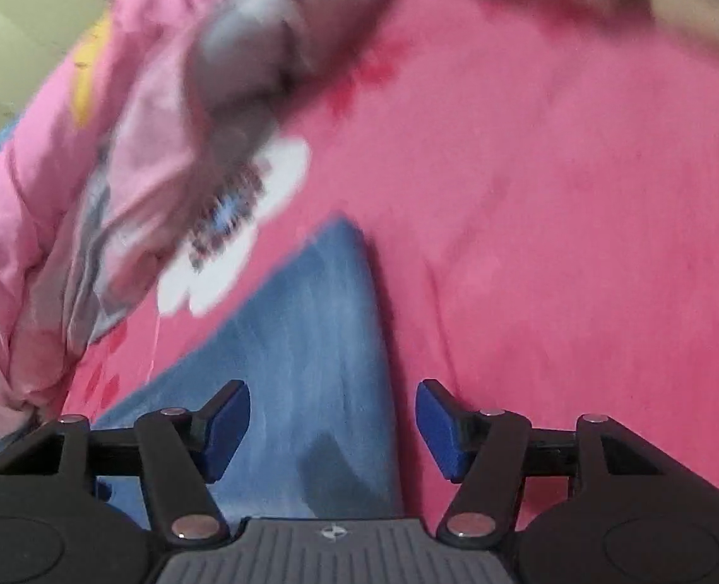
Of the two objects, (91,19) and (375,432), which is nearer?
(375,432)

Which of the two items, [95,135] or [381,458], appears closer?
[381,458]

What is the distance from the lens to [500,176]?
0.22m

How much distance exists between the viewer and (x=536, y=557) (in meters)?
0.05

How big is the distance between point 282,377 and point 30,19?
230.5 cm

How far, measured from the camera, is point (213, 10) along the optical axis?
38.8 cm

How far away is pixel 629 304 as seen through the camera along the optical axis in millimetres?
144

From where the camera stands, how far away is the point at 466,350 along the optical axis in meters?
0.18

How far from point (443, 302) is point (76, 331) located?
0.57m

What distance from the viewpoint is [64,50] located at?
1.65 metres

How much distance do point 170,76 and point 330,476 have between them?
429 mm

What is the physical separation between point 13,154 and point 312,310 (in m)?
0.51

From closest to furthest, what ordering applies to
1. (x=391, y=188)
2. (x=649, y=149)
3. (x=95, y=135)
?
(x=649, y=149) → (x=391, y=188) → (x=95, y=135)

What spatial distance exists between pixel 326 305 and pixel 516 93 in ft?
0.55

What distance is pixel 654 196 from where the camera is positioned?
0.16 metres

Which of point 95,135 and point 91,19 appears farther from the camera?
point 91,19

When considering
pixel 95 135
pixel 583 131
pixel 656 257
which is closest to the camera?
pixel 656 257

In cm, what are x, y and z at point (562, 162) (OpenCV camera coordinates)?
(9.5, -5.9, 19.8)

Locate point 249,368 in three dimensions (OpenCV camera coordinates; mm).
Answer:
(-60, 42, 252)

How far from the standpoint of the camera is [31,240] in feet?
1.63

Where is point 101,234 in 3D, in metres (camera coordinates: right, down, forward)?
(-0.312, -0.068, 0.509)

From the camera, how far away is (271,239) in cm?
36.9

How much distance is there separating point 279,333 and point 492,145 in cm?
15.3
